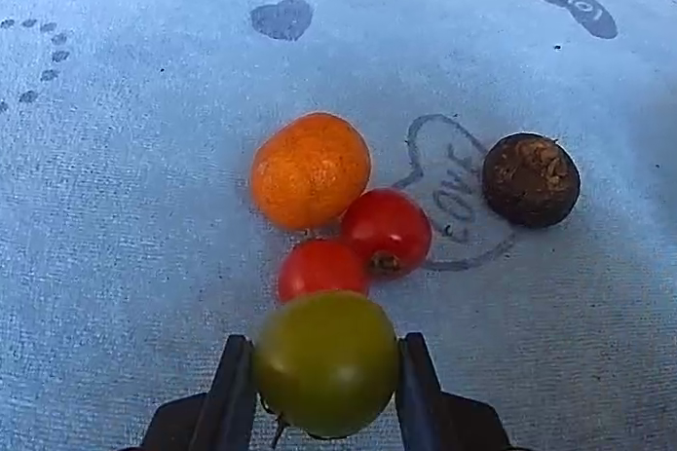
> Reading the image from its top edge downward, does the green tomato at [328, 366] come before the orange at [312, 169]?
no
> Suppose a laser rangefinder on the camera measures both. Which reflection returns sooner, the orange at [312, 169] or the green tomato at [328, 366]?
the green tomato
